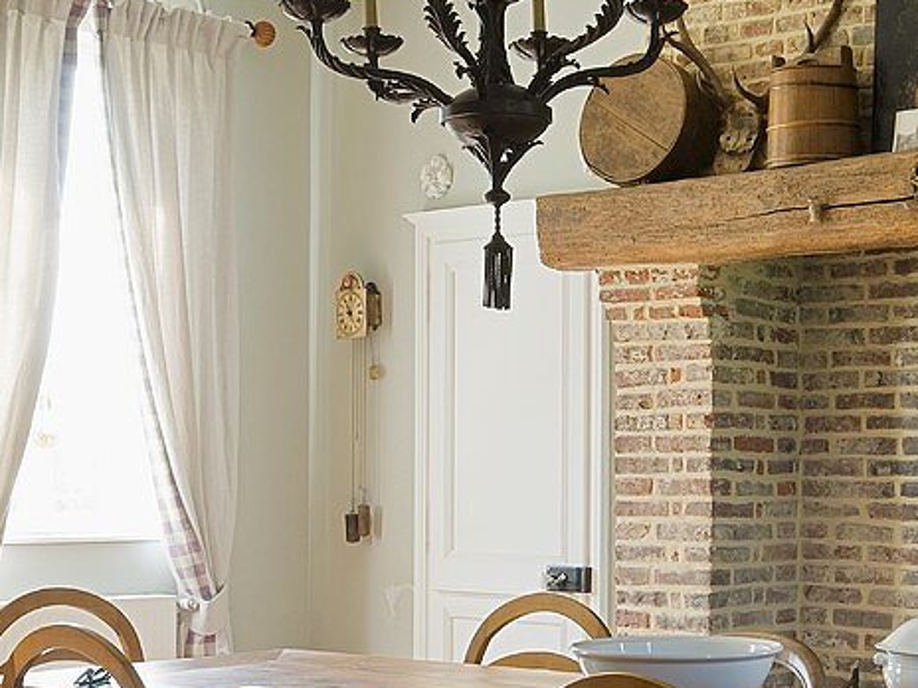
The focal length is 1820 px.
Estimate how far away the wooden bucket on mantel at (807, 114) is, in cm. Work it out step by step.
Edges: (813, 54), (813, 163)
Physical size ~ 30.5 cm
Size in pixels = 163 - 54 = 109 px
Depth = focal length * physical size / size in pixels = 1820 * 30.5 / 109 = 509.3 cm
